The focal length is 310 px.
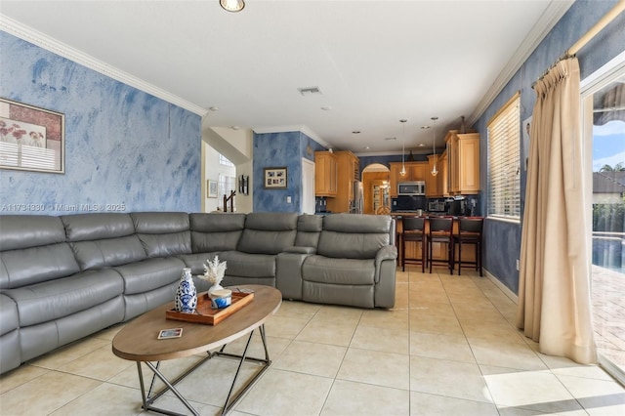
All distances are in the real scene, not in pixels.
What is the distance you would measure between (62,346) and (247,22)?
295cm

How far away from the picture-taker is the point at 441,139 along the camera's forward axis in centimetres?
718

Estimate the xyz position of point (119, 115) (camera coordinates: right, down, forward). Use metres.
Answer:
(-2.29, -1.10, 3.67)

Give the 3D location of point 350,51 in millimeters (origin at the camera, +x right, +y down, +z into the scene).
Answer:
(376, -1568, 3096)

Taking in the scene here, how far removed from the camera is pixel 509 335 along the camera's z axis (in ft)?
8.49

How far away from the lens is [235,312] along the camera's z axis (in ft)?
6.29

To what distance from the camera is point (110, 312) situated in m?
2.60

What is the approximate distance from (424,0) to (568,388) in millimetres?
2739

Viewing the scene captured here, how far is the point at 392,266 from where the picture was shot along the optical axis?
321 centimetres

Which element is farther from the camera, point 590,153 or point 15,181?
point 15,181

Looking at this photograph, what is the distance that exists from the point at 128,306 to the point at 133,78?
8.83ft

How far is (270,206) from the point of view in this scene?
6465mm

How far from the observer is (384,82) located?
3.90 meters

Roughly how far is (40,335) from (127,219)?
1556 millimetres

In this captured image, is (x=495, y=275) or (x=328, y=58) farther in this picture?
(x=495, y=275)

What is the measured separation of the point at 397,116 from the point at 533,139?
123 inches

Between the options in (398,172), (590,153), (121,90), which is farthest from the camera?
(398,172)

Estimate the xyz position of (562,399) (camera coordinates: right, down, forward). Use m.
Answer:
(1.39, 1.07, 1.73)

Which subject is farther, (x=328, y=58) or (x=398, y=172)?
(x=398, y=172)

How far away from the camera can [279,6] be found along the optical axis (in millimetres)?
2379

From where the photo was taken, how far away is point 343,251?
147 inches

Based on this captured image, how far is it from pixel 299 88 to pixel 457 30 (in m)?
2.02

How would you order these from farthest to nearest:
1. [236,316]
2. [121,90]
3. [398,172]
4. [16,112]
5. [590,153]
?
[398,172] > [121,90] > [16,112] > [590,153] > [236,316]
